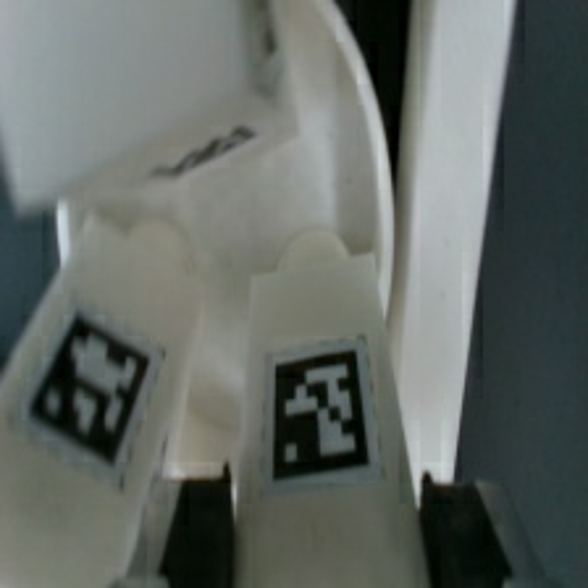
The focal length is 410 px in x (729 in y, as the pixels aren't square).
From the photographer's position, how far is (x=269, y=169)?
14.2cm

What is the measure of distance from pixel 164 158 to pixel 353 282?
45 millimetres

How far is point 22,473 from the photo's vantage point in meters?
0.090

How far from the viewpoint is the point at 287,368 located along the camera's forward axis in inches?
3.34

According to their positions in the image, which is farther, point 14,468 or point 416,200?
point 416,200

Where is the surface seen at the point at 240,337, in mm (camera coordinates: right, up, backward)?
(-22, -10, -155)

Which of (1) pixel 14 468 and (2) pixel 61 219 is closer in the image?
(1) pixel 14 468

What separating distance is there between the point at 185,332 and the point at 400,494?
0.247 feet

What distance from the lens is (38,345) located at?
10.6 centimetres

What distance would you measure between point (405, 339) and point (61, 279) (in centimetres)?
10.1

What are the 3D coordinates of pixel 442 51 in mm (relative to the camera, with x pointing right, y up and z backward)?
(38, 35, -110)

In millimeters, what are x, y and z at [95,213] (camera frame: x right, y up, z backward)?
(-66, 14, -136)

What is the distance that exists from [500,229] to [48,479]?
0.146m

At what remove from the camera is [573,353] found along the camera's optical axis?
0.160m

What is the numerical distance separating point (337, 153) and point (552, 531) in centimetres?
13.3

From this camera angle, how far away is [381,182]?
0.127 metres

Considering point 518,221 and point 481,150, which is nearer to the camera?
point 481,150

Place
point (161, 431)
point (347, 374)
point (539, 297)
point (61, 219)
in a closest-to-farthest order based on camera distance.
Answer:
point (347, 374) < point (161, 431) < point (61, 219) < point (539, 297)

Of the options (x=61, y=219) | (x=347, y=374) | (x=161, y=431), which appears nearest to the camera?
(x=347, y=374)

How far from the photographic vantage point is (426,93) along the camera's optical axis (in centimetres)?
11.3

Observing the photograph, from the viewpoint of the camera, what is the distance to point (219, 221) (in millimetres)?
146

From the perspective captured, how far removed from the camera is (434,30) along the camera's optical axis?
4.31 inches
